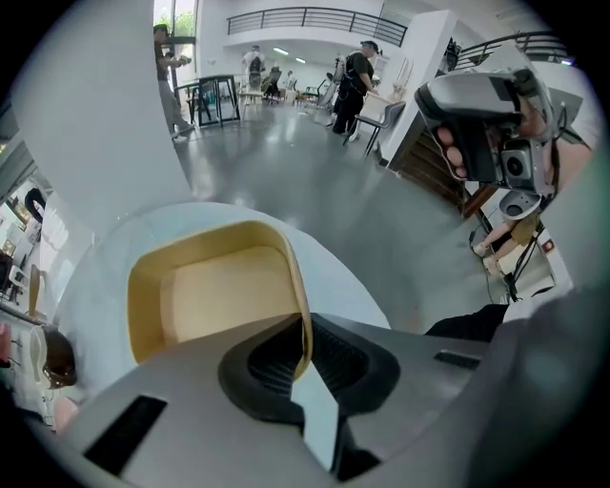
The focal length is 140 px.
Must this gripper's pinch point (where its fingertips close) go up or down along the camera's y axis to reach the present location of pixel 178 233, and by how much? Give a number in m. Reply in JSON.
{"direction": "up", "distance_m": 0.071}

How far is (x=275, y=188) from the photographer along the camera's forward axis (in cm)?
102.9

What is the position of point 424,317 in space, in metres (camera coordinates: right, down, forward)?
(0.762, 0.469, 0.702)

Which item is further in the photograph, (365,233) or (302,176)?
(302,176)

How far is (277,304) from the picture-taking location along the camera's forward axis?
12.3 centimetres

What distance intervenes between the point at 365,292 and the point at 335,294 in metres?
0.044

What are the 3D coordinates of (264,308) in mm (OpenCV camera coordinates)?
(-36, 59, 123)

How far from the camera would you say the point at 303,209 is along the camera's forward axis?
96.2 cm

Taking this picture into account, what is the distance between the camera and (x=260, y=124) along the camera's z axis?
172.1 cm

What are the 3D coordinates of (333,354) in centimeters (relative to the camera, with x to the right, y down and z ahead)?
(1.8, 6.7, 7.5)

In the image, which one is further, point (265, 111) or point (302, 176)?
point (265, 111)

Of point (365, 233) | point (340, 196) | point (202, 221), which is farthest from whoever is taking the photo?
point (340, 196)

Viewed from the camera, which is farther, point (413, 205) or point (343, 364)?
point (413, 205)

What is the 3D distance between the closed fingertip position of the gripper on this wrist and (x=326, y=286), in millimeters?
76

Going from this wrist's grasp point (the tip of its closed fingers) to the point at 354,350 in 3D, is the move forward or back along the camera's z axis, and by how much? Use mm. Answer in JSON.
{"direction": "back", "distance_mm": 48}

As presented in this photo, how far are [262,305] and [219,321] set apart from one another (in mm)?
49

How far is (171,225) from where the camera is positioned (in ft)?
0.617

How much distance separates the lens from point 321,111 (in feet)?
8.580

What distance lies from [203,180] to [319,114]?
9.433 feet

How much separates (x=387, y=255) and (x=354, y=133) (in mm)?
1877

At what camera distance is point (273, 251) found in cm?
13.5

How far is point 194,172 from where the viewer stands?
3.399 ft

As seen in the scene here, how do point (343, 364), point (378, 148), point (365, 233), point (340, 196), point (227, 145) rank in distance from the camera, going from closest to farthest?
point (343, 364)
point (365, 233)
point (340, 196)
point (227, 145)
point (378, 148)

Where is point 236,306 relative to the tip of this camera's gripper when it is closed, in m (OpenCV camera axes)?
(-0.073, 0.006, 0.015)

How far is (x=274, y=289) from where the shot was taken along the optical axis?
127 mm

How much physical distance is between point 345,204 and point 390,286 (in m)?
0.651

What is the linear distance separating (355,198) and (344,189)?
12.9cm
